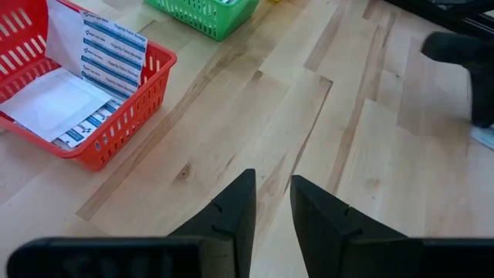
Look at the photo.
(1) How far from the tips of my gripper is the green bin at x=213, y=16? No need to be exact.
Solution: Approx. 235 mm
